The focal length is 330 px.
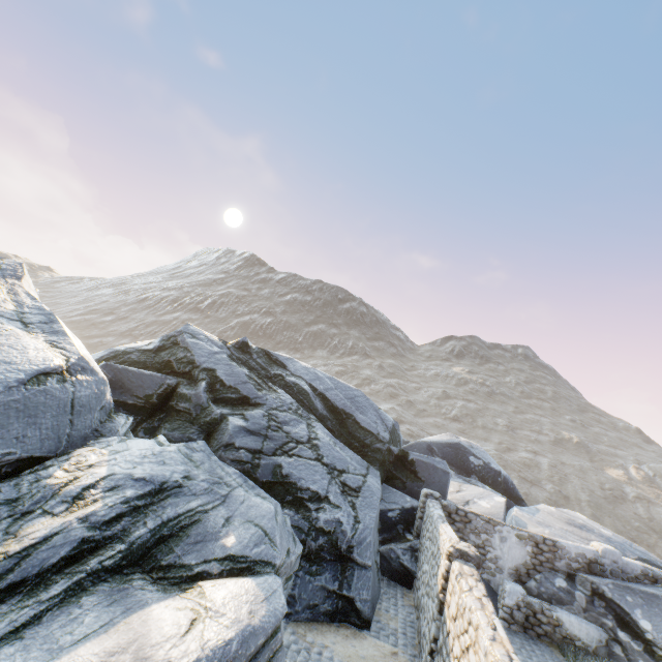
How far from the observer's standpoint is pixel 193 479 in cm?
750

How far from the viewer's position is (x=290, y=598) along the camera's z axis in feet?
28.4

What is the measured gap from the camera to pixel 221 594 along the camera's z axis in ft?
17.0

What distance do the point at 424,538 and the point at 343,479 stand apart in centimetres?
355

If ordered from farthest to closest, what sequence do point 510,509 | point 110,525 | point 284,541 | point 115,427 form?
point 510,509, point 115,427, point 284,541, point 110,525

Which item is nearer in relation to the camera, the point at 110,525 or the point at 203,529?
the point at 110,525

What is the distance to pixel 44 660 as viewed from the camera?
376 cm

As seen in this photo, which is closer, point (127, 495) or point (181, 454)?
point (127, 495)

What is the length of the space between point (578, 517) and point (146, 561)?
22935 mm

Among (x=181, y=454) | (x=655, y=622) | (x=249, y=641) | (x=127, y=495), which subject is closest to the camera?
(x=249, y=641)

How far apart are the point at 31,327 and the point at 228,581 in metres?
8.36

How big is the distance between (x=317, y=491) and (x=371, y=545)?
2.19 meters

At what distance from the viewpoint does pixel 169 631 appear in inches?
171

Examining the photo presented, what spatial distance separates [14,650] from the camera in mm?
3854

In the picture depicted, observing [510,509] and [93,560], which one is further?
[510,509]

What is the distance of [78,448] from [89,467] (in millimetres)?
1053

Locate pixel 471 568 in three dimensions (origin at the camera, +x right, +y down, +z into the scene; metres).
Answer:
(2.92, 4.95, 6.90)

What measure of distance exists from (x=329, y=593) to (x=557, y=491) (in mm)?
42693

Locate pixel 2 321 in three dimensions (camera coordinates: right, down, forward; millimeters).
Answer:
(-8186, -245, 8250)

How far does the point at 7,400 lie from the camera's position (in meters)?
6.09

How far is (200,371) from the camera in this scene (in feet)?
43.4

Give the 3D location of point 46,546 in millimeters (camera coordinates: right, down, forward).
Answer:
(-4258, 3222, 4945)

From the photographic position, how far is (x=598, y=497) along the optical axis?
41.2 m
